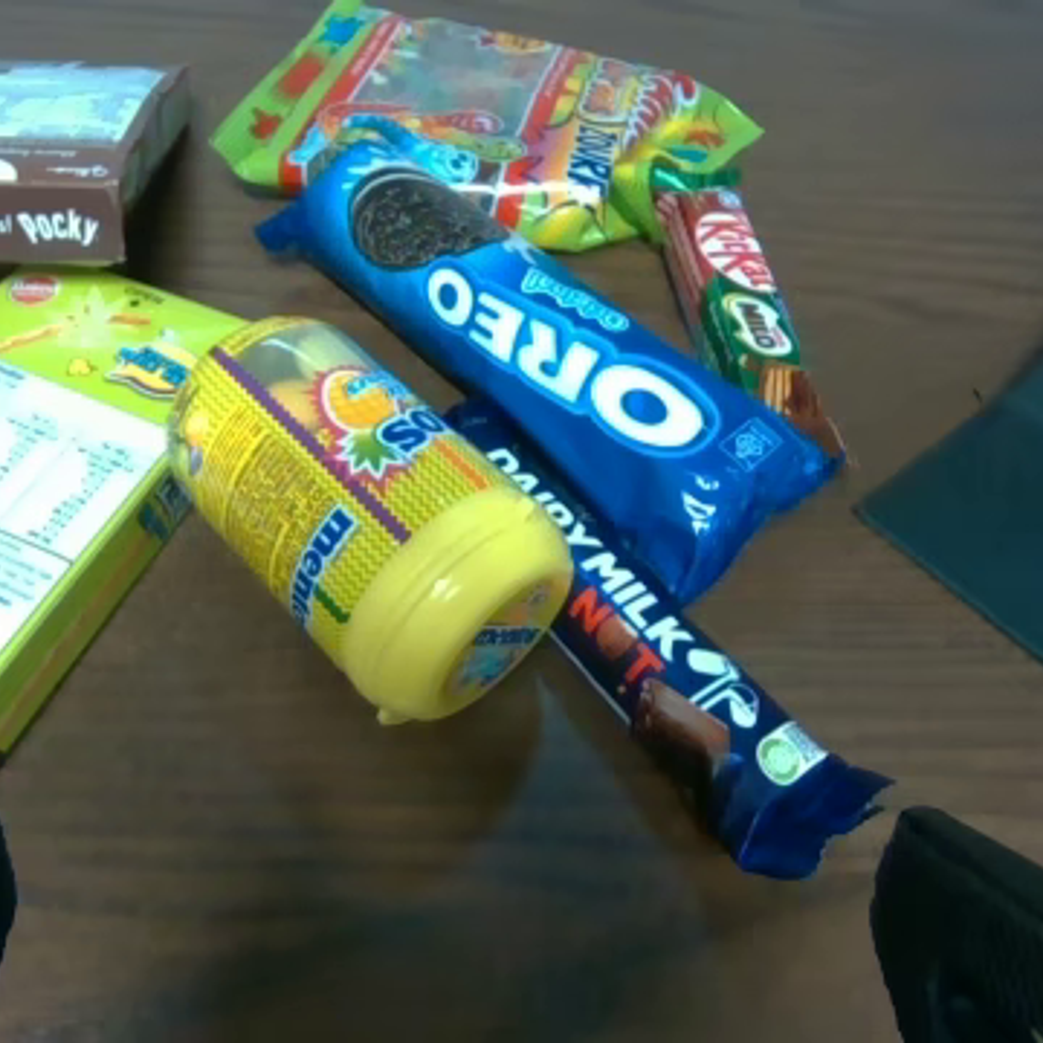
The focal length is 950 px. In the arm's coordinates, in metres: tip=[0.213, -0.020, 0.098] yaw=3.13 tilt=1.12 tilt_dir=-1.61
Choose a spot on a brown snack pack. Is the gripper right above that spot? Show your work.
Brown snack pack: at (7, 172)
Going straight down, the gripper lands at: (393, 1042)
Gap right in the image ≈ -0.109 m
Gap up in the image ≈ 0.190 m
Image right, in the arm's axes = (cos(yaw), sin(yaw)) = (cos(3.13), sin(3.13)) = (-1.000, 0.012)
Image up, in the arm's axes = (-sin(yaw), cos(yaw)) = (-0.012, -1.000)
Move = gap right × image right + gap up × image up = -0.109 × (-1.000, 0.012) + 0.190 × (-0.012, -1.000) = (0.107, -0.191) m
Target = tip + move = (0.213, -0.020) + (0.107, -0.191) = (0.320, -0.211) m
Distance to move = √(0.107² + (-0.191)²) = 0.219 m
Lined up (within 0.02 m)? 0.219 ≥ 0.02, so no
